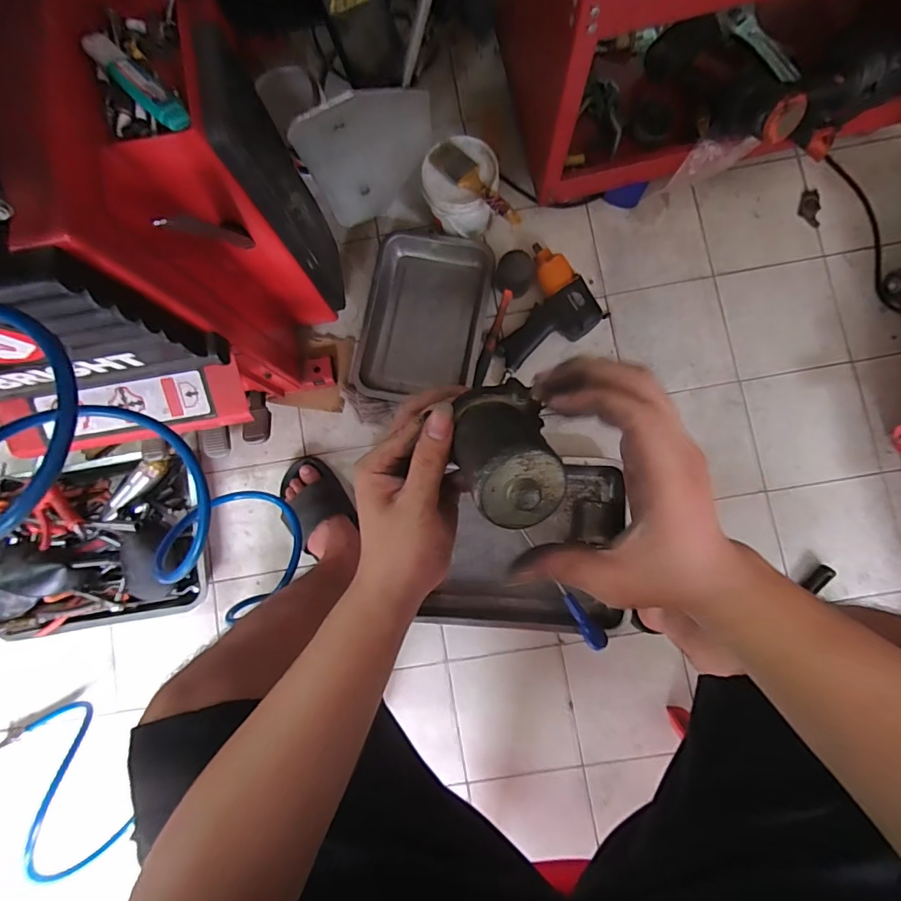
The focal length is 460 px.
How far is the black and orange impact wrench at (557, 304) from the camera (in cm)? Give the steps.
Edges: (498, 351), (589, 288)
Physical size across the view ≈ 19.8 cm
Apparent size = √((589 − 498)² + (351 − 288)²) = 111 px
Depth = focal length × physical size / apparent size = 460 × 19.8 / 111 = 82.1 cm
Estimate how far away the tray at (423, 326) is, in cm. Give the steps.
Edges: (436, 232), (397, 402)
Physical size across the view ≈ 32.0 cm
Apparent size = √((436 − 397)² + (402 − 232)²) = 174 px
Depth = focal length × physical size / apparent size = 460 × 32.0 / 174 = 84.6 cm
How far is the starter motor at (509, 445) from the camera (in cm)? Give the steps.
Edges: (478, 387), (532, 527)
Physical size across the view ≈ 8.4 cm
Apparent size = √((532 − 478)² + (527 − 387)²) = 150 px
Depth = focal length × physical size / apparent size = 460 × 8.4 / 150 = 25.8 cm
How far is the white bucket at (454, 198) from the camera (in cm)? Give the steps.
Edges: (462, 134), (462, 237)
Physical size across the view ≈ 18.1 cm
Apparent size = 237 − 134 = 103 px
Depth = focal length × physical size / apparent size = 460 × 18.1 / 103 = 80.8 cm
